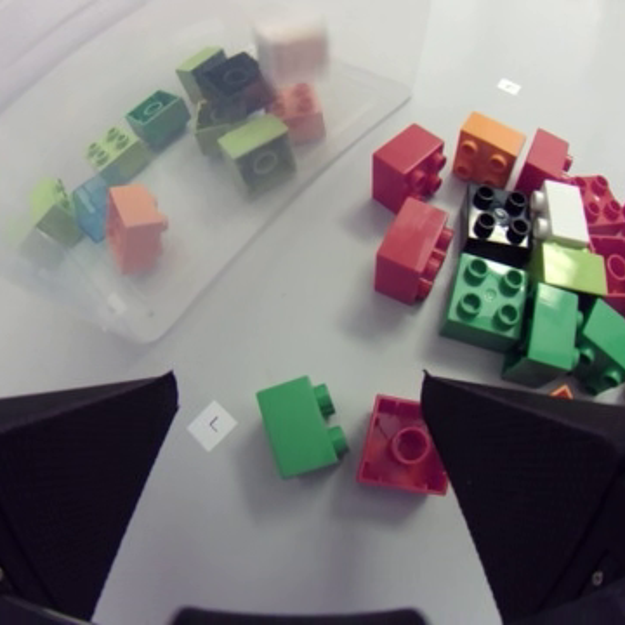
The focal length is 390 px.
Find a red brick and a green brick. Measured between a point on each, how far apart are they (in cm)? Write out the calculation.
Red brick: at (401, 447), depth ≈ 12.7 cm
Green brick: at (301, 426), depth ≈ 12.3 cm
Difference across the image ≈ 3.7 cm
Depth difference = 12.7 − 12.3 = 0.4 cm
Total distance = √(difference across the image² + depth difference²) = √(3.7² + 0.4²) = 3.7 cm
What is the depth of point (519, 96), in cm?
22.1
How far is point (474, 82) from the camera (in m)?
0.23
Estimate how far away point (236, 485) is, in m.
0.14
